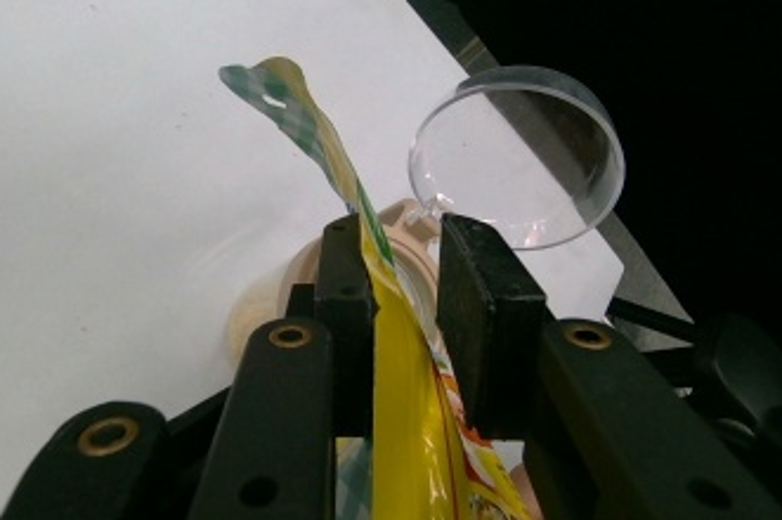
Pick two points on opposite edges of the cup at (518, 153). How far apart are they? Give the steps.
Physical size ≈ 7.7 cm
Edge pixels: (427, 114), (618, 196)
Size in the image = √((618 − 427)² + (196 − 114)²) = 208 px
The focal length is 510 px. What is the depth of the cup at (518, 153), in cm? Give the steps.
Distance = focal length × physical size / size in the image = 510 × 7.7 / 208 = 18.9 cm
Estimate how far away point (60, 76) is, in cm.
26.7
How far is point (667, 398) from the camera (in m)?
0.061
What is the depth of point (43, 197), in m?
0.247
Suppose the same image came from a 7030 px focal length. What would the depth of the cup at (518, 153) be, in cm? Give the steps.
Distance = focal length × physical size / size in the image = 7030 × 7.7 / 208 = 260.2 cm
